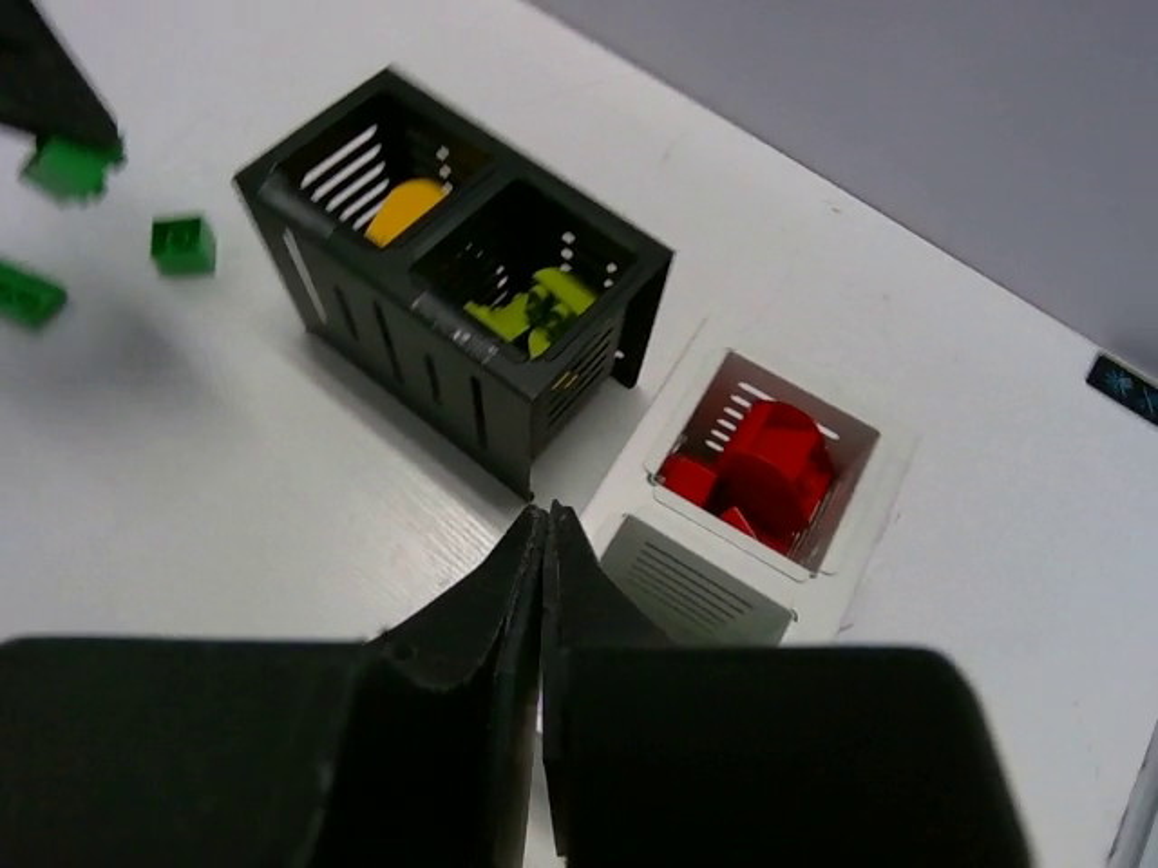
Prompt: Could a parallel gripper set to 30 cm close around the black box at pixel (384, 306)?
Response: yep

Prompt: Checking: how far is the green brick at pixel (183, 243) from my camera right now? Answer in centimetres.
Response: 44.9 cm

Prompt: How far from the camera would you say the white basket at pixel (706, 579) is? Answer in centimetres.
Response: 28.8 cm

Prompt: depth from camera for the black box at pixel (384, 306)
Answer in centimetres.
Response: 32.8 cm

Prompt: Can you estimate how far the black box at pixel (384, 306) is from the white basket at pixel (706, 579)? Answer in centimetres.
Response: 18.9 cm

